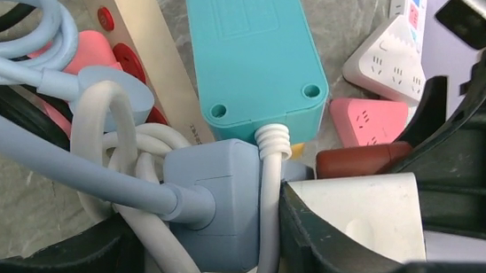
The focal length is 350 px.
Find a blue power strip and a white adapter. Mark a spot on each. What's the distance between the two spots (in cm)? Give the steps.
Blue power strip: pixel (260, 74), depth: about 13.9 cm
White adapter: pixel (384, 66), depth: about 47.2 cm
Offset in the image plane: about 20.9 cm
Depth offset = 47.2 - 13.9 = 33.3 cm
Distance = sqrt(offset in the image plane^2 + depth offset^2) = sqrt(20.9^2 + 33.3^2) = 39.3 cm
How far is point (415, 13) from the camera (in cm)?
57.4
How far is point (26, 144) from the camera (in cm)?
7.3
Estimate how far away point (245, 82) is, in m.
0.138
